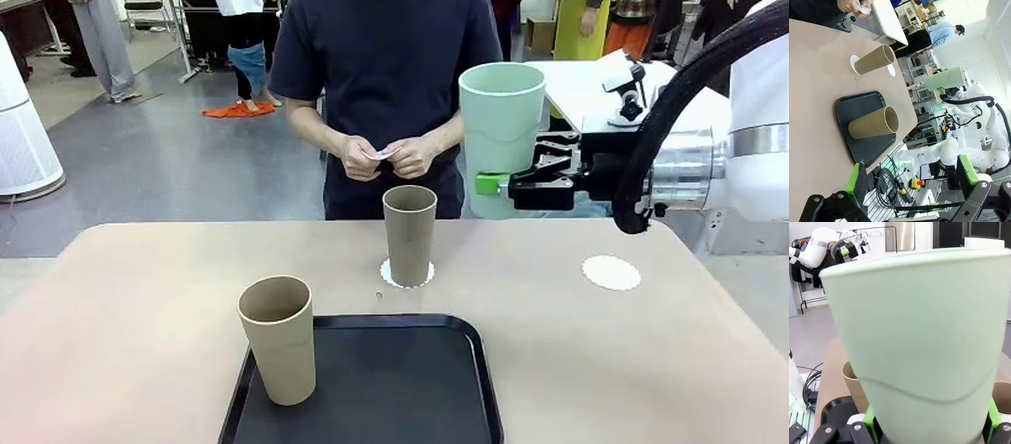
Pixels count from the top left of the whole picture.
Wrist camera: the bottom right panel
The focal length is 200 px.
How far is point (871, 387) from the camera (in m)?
0.081
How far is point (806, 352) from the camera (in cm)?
235.2
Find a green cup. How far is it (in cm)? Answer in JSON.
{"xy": [921, 347], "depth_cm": 6.4}
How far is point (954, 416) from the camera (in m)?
0.083
